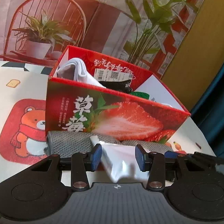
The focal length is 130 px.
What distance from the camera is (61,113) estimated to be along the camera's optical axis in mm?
196

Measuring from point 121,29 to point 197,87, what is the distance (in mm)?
558

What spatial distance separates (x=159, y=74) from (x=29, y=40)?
0.76m

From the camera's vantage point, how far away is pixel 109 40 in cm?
56.2

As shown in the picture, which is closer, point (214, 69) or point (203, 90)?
point (214, 69)

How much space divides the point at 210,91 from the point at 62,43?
856 mm

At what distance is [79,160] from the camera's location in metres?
0.09

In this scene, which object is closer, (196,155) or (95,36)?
(196,155)

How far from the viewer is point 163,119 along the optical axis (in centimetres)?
25.1

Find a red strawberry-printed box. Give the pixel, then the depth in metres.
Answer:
(117, 118), 0.225 metres

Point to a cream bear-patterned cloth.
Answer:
(8, 96)

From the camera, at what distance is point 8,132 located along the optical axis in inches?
7.50

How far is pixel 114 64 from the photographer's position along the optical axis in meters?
0.39

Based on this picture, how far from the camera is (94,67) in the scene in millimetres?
379

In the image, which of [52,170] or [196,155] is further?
[196,155]

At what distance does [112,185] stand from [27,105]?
11.71 inches

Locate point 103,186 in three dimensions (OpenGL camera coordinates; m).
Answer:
(-0.005, -0.038, -0.058)

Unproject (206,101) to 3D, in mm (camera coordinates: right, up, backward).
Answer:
(573, 72, -629)

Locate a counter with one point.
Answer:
[2, 86]

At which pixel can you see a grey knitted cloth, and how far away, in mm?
(68, 144), 196 mm

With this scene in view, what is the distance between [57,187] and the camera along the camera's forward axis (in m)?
0.05
